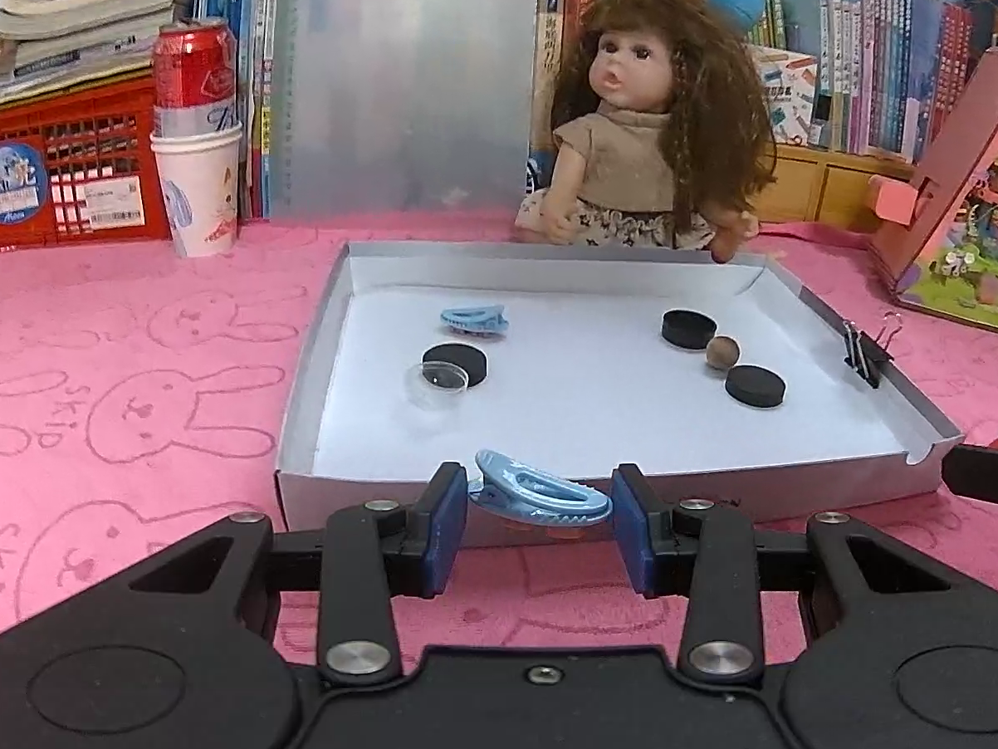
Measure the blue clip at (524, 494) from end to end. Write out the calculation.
Physical span ≈ 3.3 cm
Edge pixels: (481, 477), (599, 523)
Span in pixels = sqrt((599 - 481)^2 + (523 - 477)^2) = 127 px
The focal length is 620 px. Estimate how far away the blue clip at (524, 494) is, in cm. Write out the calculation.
Distance = focal length * physical span / span in pixels = 620 * 3.3 / 127 = 16.1 cm
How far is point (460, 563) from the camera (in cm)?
21.1
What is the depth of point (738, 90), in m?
0.42
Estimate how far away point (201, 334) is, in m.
0.33
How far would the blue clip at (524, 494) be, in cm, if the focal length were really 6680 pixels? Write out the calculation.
Distance = focal length * physical span / span in pixels = 6680 * 3.3 / 127 = 173.6 cm
